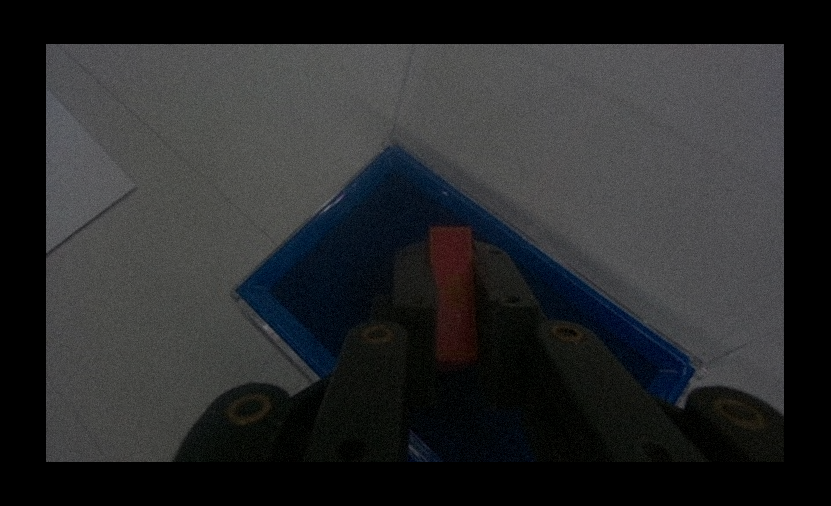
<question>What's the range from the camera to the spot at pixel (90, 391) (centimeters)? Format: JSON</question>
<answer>{"value_cm": 13.8}</answer>
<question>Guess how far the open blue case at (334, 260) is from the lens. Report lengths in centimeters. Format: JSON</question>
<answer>{"value_cm": 13.7}</answer>
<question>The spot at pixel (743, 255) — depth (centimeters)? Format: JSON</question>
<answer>{"value_cm": 15.0}</answer>
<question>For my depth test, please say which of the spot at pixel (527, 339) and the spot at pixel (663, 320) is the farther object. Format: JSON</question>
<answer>{"value": "spot at pixel (663, 320)"}</answer>
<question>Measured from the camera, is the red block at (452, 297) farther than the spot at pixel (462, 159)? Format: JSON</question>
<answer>{"value": false}</answer>
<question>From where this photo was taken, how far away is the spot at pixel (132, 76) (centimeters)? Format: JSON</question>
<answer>{"value_cm": 19.4}</answer>
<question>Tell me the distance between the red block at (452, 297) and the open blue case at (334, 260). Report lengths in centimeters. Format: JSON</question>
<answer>{"value_cm": 5.9}</answer>
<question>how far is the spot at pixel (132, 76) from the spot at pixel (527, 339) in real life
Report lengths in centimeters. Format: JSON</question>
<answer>{"value_cm": 23.3}</answer>
